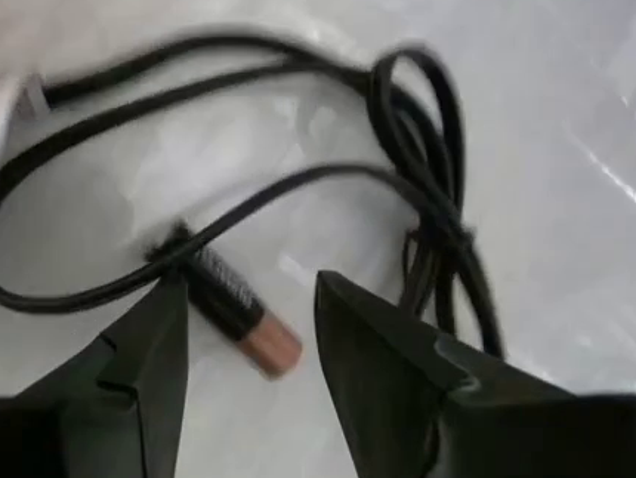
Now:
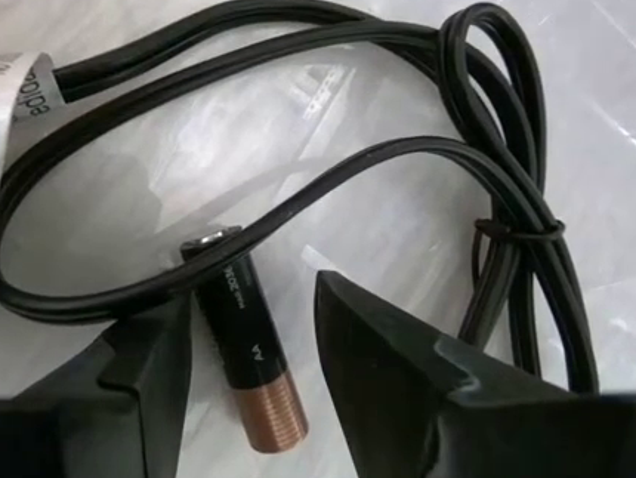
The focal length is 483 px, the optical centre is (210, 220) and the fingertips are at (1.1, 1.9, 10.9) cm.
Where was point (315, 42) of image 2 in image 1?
[265, 72]
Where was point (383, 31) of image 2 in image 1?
[322, 68]
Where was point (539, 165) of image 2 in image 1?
[457, 184]
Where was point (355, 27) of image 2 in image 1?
[297, 64]
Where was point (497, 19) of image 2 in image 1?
[422, 58]
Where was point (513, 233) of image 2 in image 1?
[435, 241]
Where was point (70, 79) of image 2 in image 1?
[56, 94]
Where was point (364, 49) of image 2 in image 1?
[306, 81]
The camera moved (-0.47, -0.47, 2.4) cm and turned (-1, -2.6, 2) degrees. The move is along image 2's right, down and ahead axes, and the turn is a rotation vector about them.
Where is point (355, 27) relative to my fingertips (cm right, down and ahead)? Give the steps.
Match in image 1: (297, 64)
Lens distortion: small
Without the rotation = (297, 64) rotated by (1, 2.6, -2) degrees = (315, 50)
Disparity in x = 315 - 355 = -40 px
Pixels from centre = 315 - 210 = 105 px
Depth = (focal length * move right - pixels from centre * move ahead) / disparity = (483 * (-0.47) - 105 * 2.4) / (-40) = (-227.01 - 252) / (-40) = -479.01 / (-40) = 12.0 cm
Right of the camera = (x - centre x) * depth / focal length = (355 - 210) * 12.0 / 483 = 3.6 cm
Down from the camera = (y - centre y) * depth / focal length = (27 - 220) * 12.0 / 483 = -4.8 cm
Offset = (right, down, depth) - fingertips = (3.6, -4.8, 12.0) - (1.1, 1.9, 10.9) = (2.5, -6.7, 1.1) cm
Between the fingers? no
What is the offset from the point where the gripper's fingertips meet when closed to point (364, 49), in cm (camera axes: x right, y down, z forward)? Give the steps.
Match in image 1: (306, 81)
Lens distortion: small
Without the rotation = (306, 81) rotated by (1, 2.6, -2) degrees = (324, 67)
Disparity in x = 324 - 364 = -40 px
Pixels from centre = 324 - 210 = 114 px
Depth = (focal length * move right - pixels from centre * move ahead) / disparity = (483 * (-0.47) - 114 * 2.4) / (-40) = (-227.01 - 273.6) / (-40) = -500.61 / (-40) = 12.5 cm
Right of the camera = (x - centre x) * depth / focal length = (364 - 210) * 12.5 / 483 = 4.0 cm
Down from the camera = (y - centre y) * depth / focal length = (49 - 220) * 12.5 / 483 = -4.4 cm
Offset = (right, down, depth) - fingertips = (4.0, -4.4, 12.5) - (1.1, 1.9, 10.9) = (2.9, -6.3, 1.6) cm
Between the fingers? no
